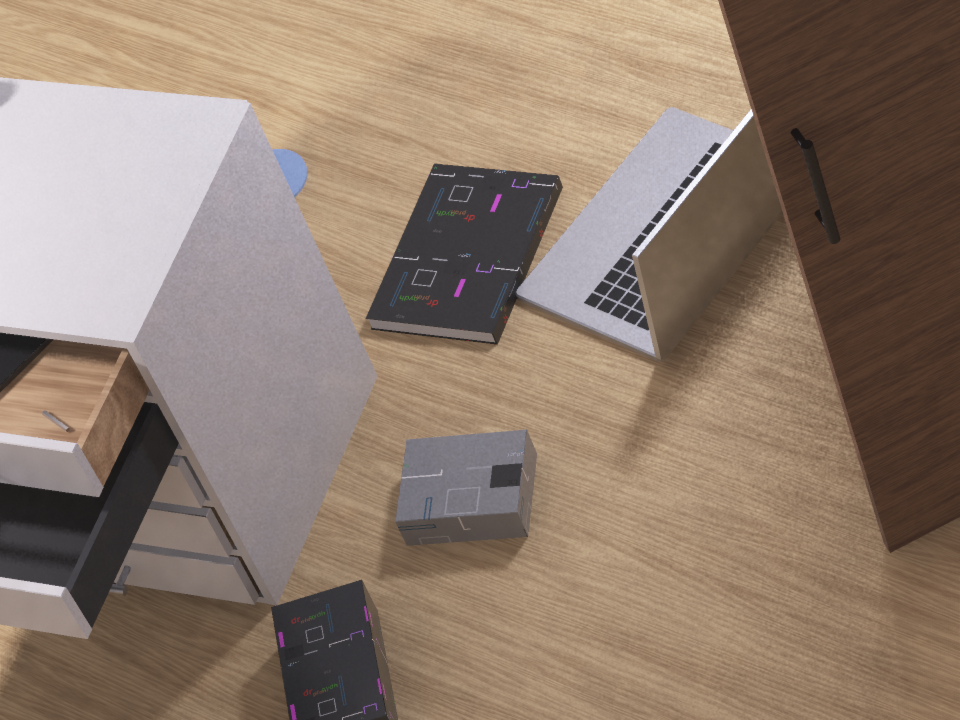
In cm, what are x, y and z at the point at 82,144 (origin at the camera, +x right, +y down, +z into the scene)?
(-41.7, -22.6, 367.3)

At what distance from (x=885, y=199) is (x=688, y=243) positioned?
1.840 feet

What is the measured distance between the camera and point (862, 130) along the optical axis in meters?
3.204

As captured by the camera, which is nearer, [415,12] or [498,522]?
[498,522]

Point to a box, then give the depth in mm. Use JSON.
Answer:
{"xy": [466, 488], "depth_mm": 3801}

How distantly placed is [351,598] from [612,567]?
281 mm

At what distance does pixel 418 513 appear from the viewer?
3.797m

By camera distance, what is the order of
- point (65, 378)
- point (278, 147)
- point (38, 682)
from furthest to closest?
point (278, 147), point (38, 682), point (65, 378)

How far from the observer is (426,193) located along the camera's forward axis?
412.4 cm

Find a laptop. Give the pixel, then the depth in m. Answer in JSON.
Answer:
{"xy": [676, 248], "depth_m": 3.800}

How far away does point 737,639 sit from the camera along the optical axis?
3.643 m

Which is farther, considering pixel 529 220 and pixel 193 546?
pixel 529 220

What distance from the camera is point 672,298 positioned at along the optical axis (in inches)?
151.37

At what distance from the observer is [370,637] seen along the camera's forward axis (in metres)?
3.691

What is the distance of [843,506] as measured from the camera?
371.2 cm

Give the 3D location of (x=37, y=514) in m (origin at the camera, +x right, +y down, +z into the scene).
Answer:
(-0.457, 0.160, 3.614)

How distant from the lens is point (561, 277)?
400.0 cm

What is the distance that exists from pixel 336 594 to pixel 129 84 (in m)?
0.940

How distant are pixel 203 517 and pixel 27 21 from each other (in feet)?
3.506
